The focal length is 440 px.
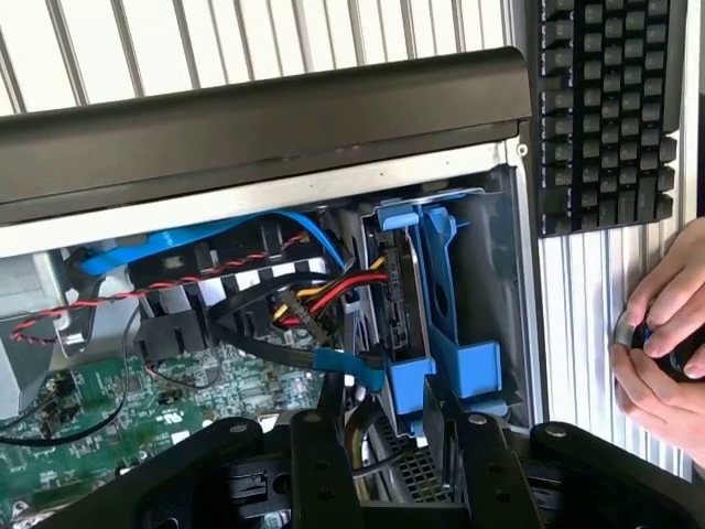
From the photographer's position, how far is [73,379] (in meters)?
0.311

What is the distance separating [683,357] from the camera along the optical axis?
0.371 meters

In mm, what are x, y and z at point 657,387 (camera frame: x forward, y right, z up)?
(370, 263, -102)

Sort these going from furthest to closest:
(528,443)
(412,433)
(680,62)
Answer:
(680,62), (412,433), (528,443)

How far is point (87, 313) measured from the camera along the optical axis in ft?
0.607

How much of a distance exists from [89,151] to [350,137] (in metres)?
0.093

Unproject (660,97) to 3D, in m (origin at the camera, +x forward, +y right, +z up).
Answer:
(0.336, 0.242, 0.135)

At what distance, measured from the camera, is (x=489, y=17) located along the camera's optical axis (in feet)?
1.084

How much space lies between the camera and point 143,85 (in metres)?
0.303

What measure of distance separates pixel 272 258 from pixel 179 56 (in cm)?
18.0

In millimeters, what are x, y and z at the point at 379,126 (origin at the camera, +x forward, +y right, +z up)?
(166, 10, 55)

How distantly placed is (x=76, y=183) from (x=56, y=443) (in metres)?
0.238

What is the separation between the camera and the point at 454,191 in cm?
19.4

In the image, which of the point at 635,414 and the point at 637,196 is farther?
the point at 635,414

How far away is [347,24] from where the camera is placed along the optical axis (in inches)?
12.46

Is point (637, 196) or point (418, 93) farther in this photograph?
point (637, 196)

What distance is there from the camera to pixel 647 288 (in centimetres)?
38.4

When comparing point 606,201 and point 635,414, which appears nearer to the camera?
point 606,201

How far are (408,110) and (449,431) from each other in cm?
11.7

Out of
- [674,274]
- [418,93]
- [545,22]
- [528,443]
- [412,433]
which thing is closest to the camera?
[528,443]

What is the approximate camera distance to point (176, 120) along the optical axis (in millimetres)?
154

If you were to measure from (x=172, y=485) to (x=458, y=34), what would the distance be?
352mm

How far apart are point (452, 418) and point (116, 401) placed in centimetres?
29.7
